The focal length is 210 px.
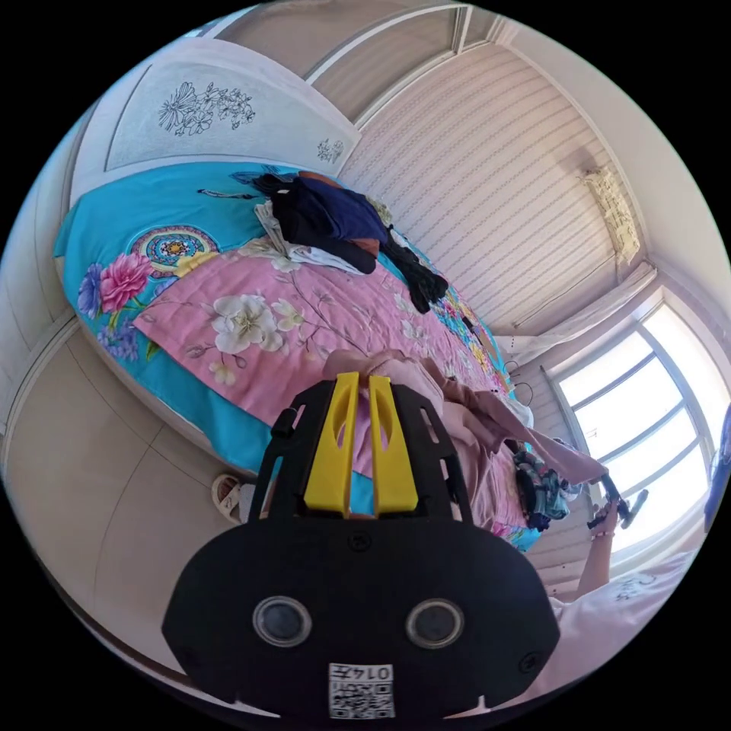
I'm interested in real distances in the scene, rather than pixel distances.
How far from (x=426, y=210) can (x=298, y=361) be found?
6.034 ft

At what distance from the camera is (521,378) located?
76.90 inches

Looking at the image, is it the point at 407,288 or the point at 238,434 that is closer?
the point at 238,434

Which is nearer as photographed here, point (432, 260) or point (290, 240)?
point (290, 240)

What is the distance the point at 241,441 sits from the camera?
0.256 m

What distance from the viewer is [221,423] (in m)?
0.244

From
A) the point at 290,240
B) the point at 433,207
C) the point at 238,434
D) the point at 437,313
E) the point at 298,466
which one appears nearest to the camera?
the point at 298,466

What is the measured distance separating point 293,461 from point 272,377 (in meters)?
0.249

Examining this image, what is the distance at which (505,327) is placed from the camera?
1.995 m

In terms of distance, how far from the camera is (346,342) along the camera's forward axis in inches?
16.67

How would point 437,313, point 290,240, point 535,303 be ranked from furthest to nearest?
point 535,303, point 437,313, point 290,240

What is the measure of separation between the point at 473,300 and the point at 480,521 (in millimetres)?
1976

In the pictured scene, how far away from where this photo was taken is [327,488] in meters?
0.064

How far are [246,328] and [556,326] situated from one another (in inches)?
105.67

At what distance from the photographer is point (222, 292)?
27.9 cm

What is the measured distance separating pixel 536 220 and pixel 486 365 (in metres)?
1.456

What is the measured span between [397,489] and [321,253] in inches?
20.59

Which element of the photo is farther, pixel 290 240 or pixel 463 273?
pixel 463 273

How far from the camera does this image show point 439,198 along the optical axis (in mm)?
1355

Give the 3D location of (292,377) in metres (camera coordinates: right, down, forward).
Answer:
(-0.116, 0.005, 0.312)

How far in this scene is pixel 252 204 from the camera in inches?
18.17

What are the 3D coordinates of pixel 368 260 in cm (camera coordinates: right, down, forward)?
(-0.3, -32.5, 56.6)

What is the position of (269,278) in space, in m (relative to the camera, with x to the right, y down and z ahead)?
(-0.187, -0.178, 0.354)
